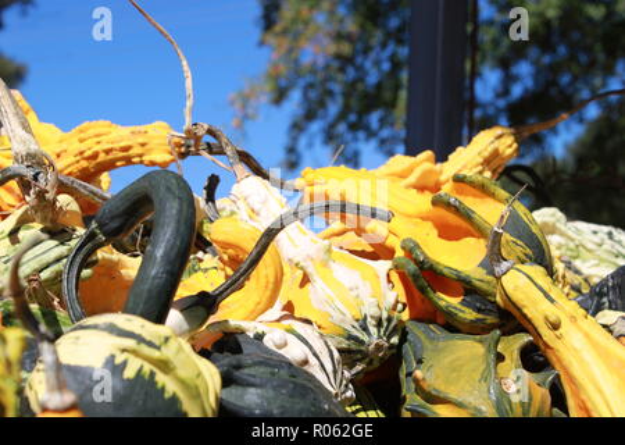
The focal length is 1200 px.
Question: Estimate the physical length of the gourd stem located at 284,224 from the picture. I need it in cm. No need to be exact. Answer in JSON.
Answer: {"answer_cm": 10}

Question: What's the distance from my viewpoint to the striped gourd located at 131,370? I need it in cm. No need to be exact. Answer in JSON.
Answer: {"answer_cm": 54}

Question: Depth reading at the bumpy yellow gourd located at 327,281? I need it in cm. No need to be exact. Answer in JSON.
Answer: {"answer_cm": 73}

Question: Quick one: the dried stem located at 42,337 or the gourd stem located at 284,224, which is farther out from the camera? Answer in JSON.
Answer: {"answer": "gourd stem"}

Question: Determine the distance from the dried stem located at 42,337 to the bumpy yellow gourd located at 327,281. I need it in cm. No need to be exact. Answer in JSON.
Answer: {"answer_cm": 25}

